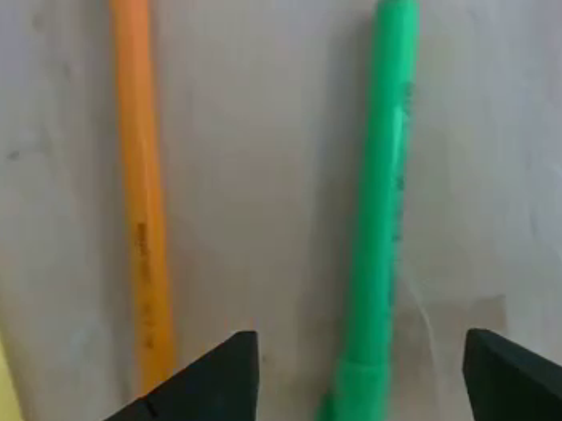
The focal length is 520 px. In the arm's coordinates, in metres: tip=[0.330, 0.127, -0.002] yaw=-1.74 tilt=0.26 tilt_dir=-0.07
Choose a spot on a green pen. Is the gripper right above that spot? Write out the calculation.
Green pen: pixel (353, 413)
Where the gripper would land: (375, 356)
Error right in the picture ≈ -0.005 m
Error up in the picture ≈ -0.012 m
Picture right, in the arm's axes = (cos(yaw), sin(yaw)) = (cos(-1.74), sin(-1.74)) = (-0.168, -0.986)
Picture up, in the arm's axes = (-sin(yaw), cos(yaw)) = (0.986, -0.168)
Move = error right × picture right + error up × picture up = -0.005 × (-0.168, -0.986) + (-0.012) × (0.986, -0.168) = (-0.011, 0.007) m
Goal = tip + move = (0.330, 0.127) + (-0.011, 0.007) = (0.319, 0.134) m
Distance to move = √((-0.011)² + 0.007²) = 0.013 m
Lined up (within 0.02 m)? 0.013 < 0.02, so yes
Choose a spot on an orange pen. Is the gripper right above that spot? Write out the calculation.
Orange pen: pixel (132, 61)
Where the gripper would land: (375, 356)
Error right in the picture ≈ -0.051 m
Error up in the picture ≈ 0.061 m
Picture right, in the arm's axes = (cos(yaw), sin(yaw)) = (cos(-1.74), sin(-1.74)) = (-0.168, -0.986)
Picture up, in the arm's axes = (-sin(yaw), cos(yaw)) = (0.986, -0.168)
Move = error right × picture right + error up × picture up = -0.051 × (-0.168, -0.986) + 0.061 × (0.986, -0.168) = (0.069, 0.040) m
Goal = tip + move = (0.330, 0.127) + (0.069, 0.040) = (0.399, 0.167) m
Distance to move = √(0.069² + 0.040²) = 0.080 m
Lined up (within 0.02 m)? 0.080 ≥ 0.02, so no
